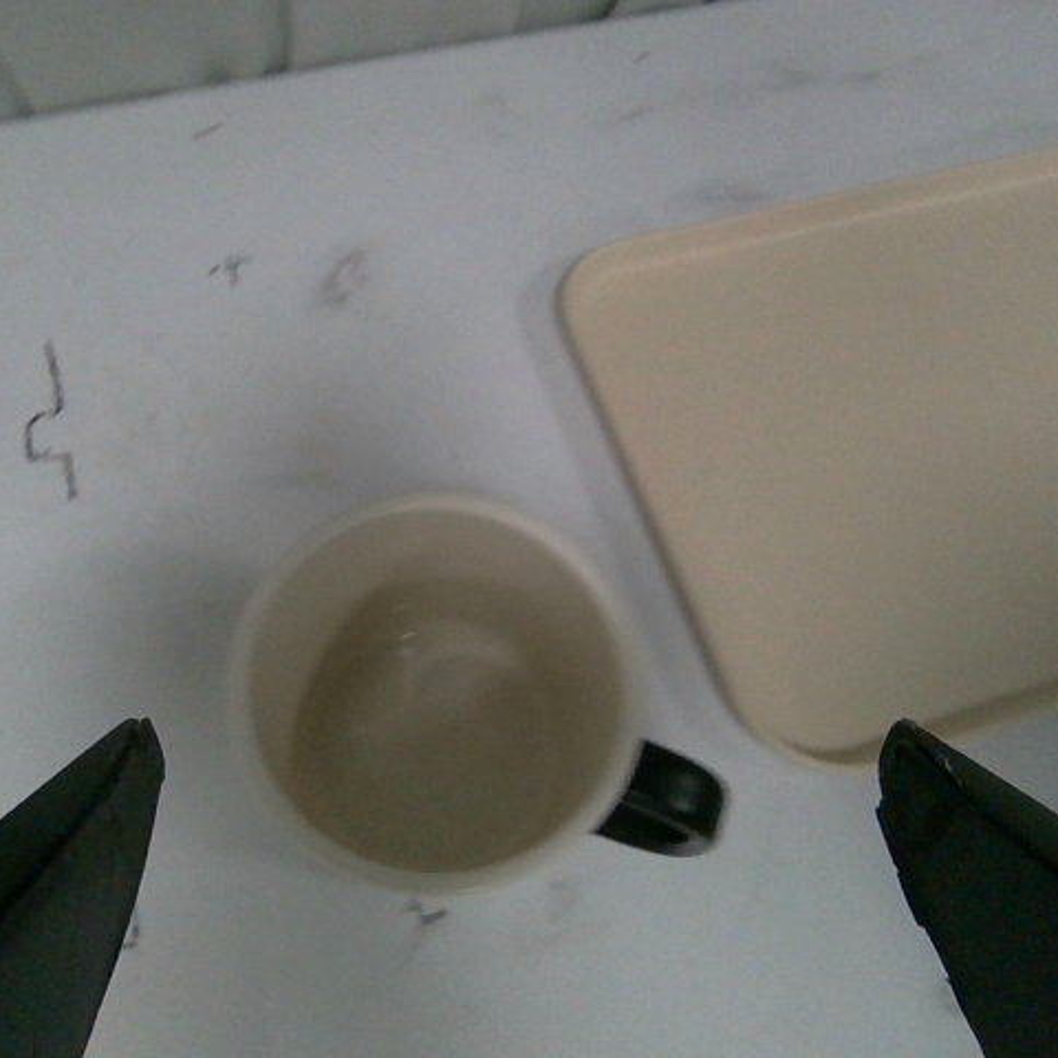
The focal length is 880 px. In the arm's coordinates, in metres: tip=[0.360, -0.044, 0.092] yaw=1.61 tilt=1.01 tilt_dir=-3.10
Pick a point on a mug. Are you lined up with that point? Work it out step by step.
Mug: at (437, 710)
Going straight down, the gripper lands at: (452, 857)
Error right in the image ≈ 0.000 m
Error up in the image ≈ 0.056 m
Image right, in the arm's axes = (cos(yaw), sin(yaw)) = (cos(1.61), sin(1.61)) = (-0.039, 0.999)
Image up, in the arm's axes = (-sin(yaw), cos(yaw)) = (-0.999, -0.039)
Move = error right × image right + error up × image up = 0.000 × (-0.039, 0.999) + 0.056 × (-0.999, -0.039) = (-0.056, -0.002) m
New position = tip + move = (0.360, -0.044) + (-0.056, -0.002) = (0.304, -0.046) m
Length of the move = √((-0.056)² + (-0.002)²) = 0.056 m
Lined up (within 0.02 m)? 0.056 ≥ 0.02, so no
